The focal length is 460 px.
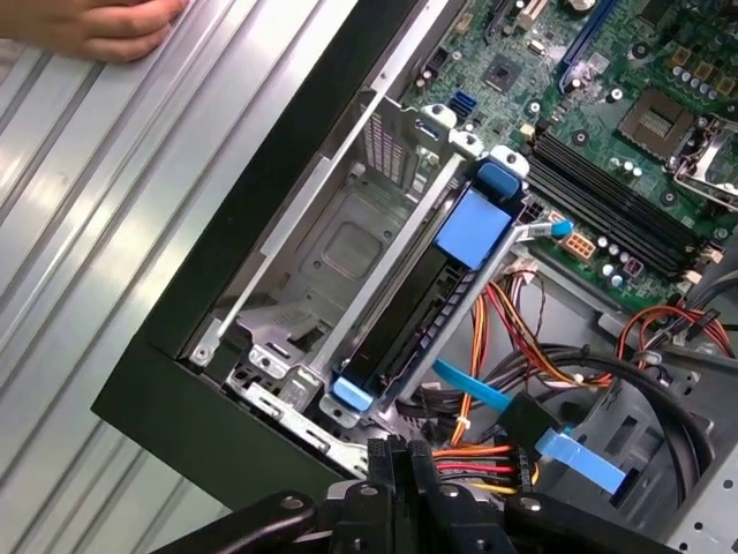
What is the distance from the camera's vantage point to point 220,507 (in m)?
0.35

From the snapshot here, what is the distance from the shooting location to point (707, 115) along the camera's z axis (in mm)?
318

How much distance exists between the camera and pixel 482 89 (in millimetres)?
325

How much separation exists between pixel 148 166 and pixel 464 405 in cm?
29.1

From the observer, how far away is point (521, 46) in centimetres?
32.4

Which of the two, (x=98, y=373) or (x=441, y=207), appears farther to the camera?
(x=98, y=373)

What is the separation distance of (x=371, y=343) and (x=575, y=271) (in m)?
0.20

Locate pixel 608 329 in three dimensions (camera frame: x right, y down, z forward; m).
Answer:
(0.172, 0.033, 0.326)

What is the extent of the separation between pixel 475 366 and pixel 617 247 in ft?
0.44

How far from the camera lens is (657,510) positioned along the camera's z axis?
0.23 metres

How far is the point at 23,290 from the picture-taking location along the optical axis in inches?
13.96

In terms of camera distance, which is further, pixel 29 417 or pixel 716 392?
pixel 29 417

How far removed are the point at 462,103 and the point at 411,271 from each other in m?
0.18

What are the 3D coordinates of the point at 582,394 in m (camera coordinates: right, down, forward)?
(0.158, 0.082, 0.334)

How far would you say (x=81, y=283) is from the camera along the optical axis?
1.161 ft

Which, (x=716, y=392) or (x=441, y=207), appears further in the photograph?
(x=716, y=392)

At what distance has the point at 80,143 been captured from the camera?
1.155 ft
